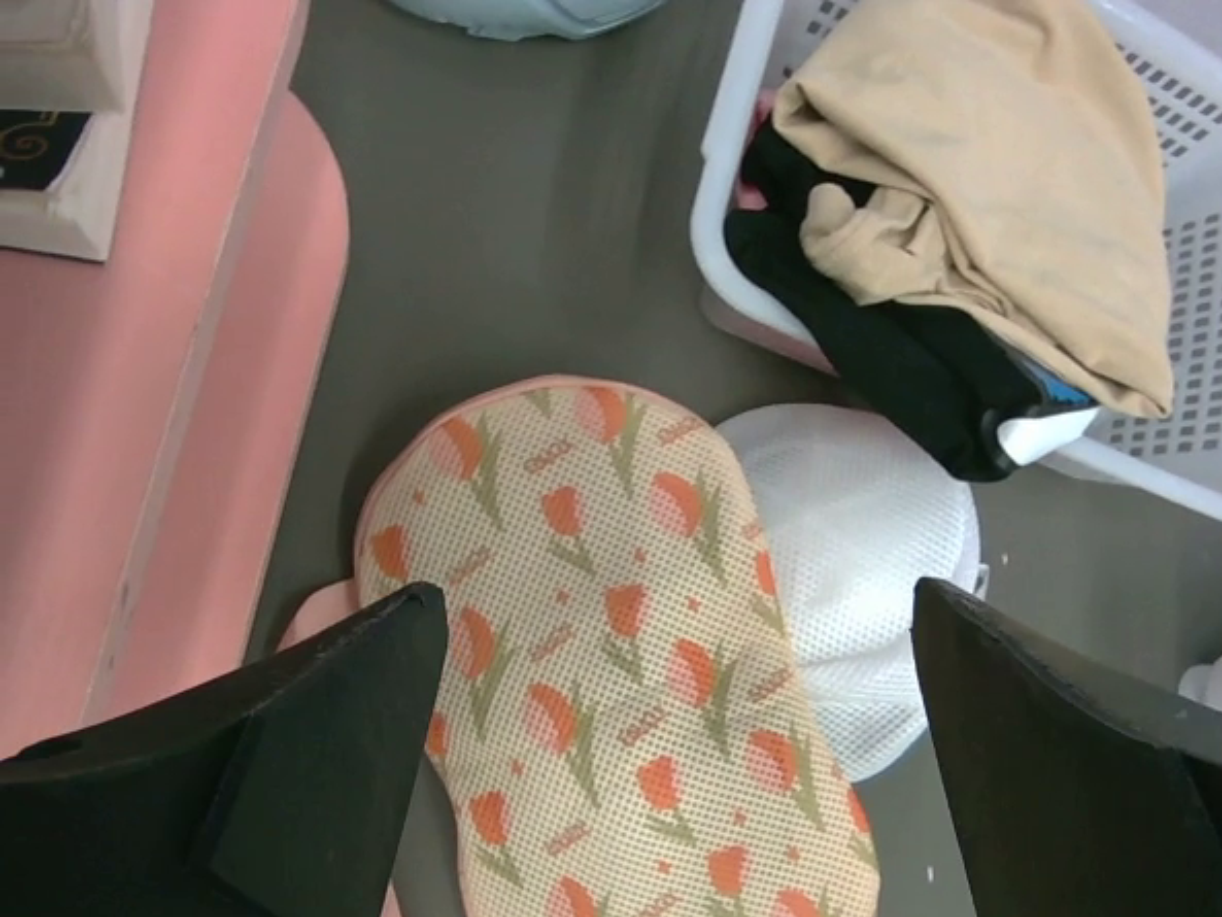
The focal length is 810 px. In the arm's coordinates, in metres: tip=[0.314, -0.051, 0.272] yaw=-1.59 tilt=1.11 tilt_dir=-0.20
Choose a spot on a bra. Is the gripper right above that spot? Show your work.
Bra: pixel (619, 703)
Spot straight below the gripper: (516, 634)
Offset right in the picture: about 0.045 m
Offset up in the picture: about -0.029 m
Picture right, in the arm's axes = (cos(yaw), sin(yaw)) = (cos(-1.59), sin(-1.59)) = (-0.019, -1.000)
Picture up, in the arm's axes = (-sin(yaw), cos(yaw)) = (1.000, -0.019)
Move = offset right * picture right + offset up * picture up = 0.045 * (-0.019, -1.000) + (-0.029) * (1.000, -0.019) = (-0.030, -0.044) m
Goal = tip + move = (0.314, -0.051) + (-0.030, -0.044) = (0.284, -0.095) m
Distance to move = sqrt((-0.030)^2 + (-0.044)^2) = 0.053 m
Lined up (within 0.02 m)? 0.053 >= 0.02, so no
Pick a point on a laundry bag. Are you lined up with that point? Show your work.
Laundry bag: pixel (866, 559)
Spot straight below the gripper: (516, 634)
Offset right in the picture: about 0.161 m
Offset up in the picture: about 0.036 m
Picture right, in the arm's axes = (cos(yaw), sin(yaw)) = (cos(-1.59), sin(-1.59)) = (-0.019, -1.000)
Picture up, in the arm's axes = (-sin(yaw), cos(yaw)) = (1.000, -0.019)
Move = offset right * picture right + offset up * picture up = 0.161 * (-0.019, -1.000) + 0.036 * (1.000, -0.019) = (0.033, -0.162) m
Goal = tip + move = (0.314, -0.051) + (0.033, -0.162) = (0.347, -0.213) m
Distance to move = sqrt(0.033^2 + (-0.162)^2) = 0.165 m
Lined up (within 0.02 m)? 0.165 >= 0.02, so no
